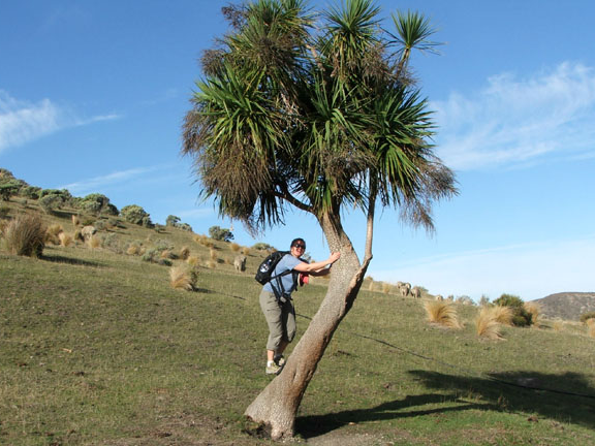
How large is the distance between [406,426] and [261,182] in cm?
454

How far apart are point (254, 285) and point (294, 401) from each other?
1705 centimetres

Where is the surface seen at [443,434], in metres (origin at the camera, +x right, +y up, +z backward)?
(2.24, -3.24, -9.27)

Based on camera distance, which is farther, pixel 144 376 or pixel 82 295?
pixel 82 295

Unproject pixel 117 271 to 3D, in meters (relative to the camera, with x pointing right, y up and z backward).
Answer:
(-6.45, -1.72, -21.56)

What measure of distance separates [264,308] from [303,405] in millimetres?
2678

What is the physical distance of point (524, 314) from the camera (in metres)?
26.4

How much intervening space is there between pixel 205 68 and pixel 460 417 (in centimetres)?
721

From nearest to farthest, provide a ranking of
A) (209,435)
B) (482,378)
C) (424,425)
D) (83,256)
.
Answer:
(209,435), (424,425), (482,378), (83,256)

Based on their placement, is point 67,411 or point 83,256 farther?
point 83,256

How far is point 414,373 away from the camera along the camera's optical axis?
14562mm

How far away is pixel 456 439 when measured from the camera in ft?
29.6

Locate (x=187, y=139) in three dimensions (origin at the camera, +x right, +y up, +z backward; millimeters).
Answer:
(-1724, 1303, -9452)

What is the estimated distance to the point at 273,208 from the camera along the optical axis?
384 inches

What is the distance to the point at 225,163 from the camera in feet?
27.7

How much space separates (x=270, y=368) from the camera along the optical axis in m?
8.90

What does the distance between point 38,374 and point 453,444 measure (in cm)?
686

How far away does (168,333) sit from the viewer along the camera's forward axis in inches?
565

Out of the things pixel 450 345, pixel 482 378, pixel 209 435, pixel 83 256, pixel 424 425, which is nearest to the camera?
pixel 209 435

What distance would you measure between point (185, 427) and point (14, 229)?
46.3 ft

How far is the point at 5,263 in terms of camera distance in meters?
17.7

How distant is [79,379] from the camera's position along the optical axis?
1024cm
